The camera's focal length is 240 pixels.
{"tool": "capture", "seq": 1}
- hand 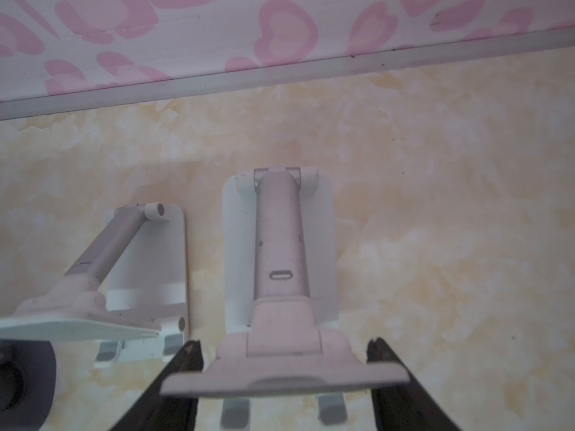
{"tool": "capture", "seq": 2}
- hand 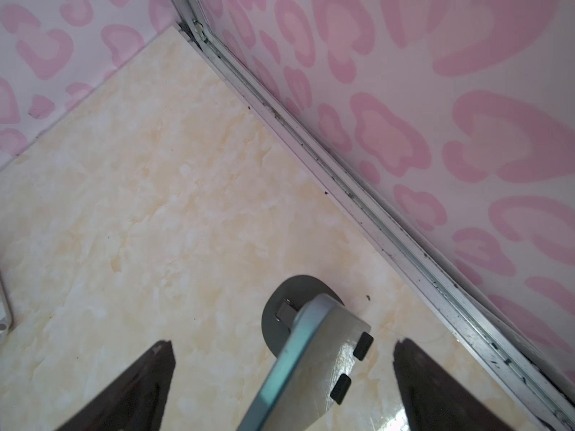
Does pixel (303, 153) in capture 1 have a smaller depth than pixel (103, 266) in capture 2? Yes.
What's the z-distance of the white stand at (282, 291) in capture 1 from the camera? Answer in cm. 8.6 cm.
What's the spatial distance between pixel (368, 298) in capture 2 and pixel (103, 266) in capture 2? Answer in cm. 30.8 cm.
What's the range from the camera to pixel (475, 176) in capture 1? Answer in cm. 19.4 cm.
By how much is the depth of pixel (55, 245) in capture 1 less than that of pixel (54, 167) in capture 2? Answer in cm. 13.0 cm.
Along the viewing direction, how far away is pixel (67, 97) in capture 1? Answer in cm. 24.0 cm.
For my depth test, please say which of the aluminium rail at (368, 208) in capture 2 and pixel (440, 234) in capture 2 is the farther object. The aluminium rail at (368, 208) in capture 2.
